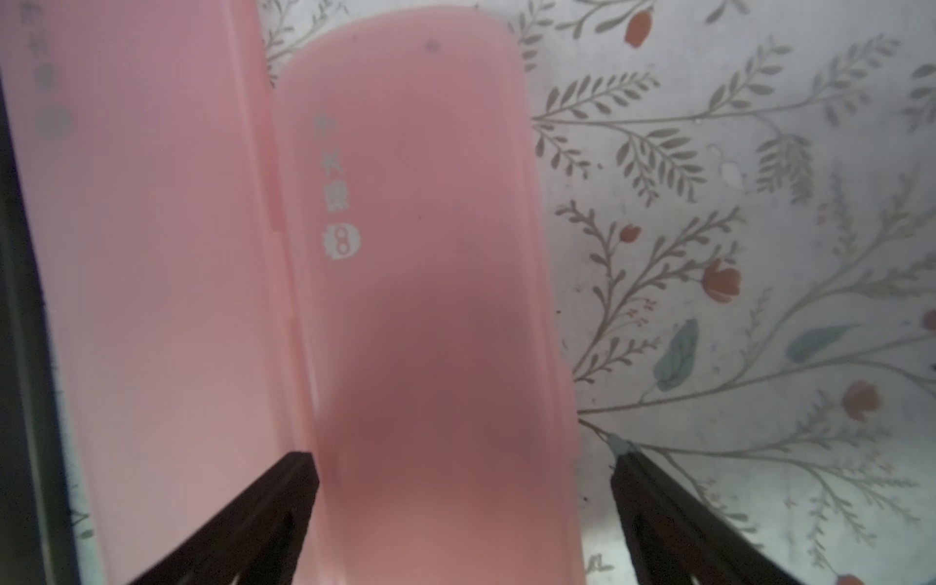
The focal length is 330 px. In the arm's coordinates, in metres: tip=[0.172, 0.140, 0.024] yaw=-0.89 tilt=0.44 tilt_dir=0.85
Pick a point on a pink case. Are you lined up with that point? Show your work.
Pink case: at (391, 364)
Where the gripper would land: (469, 444)
Gap right in the image ≈ -0.028 m
Gap up in the image ≈ 0.025 m
Image right, in the arm's axes = (cos(yaw), sin(yaw)) = (cos(-0.89), sin(-0.89)) = (0.629, -0.777)
Image up, in the arm's axes = (-sin(yaw), cos(yaw)) = (0.777, 0.629)
Move = gap right × image right + gap up × image up = -0.028 × (0.629, -0.777) + 0.025 × (0.777, 0.629) = (0.002, 0.037) m
Target = tip + move = (0.172, 0.140) + (0.002, 0.037) = (0.174, 0.177) m
Length of the move = √(0.002² + 0.037²) = 0.037 m
Lined up (within 0.02 m)? 0.037 ≥ 0.02, so no
